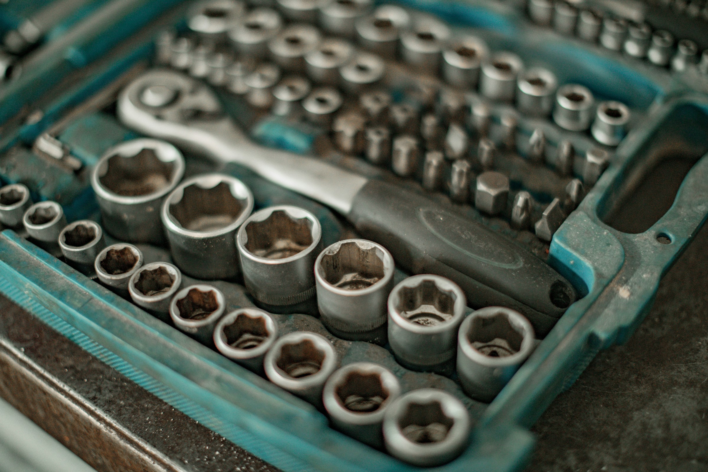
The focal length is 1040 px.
Quick one: is the large chrome socket near (280, 256) under 1.6 inches wide? yes
Width of the chrome socket near (206, 224) please. (in inches) Tell me briefly. roughly 1 inch
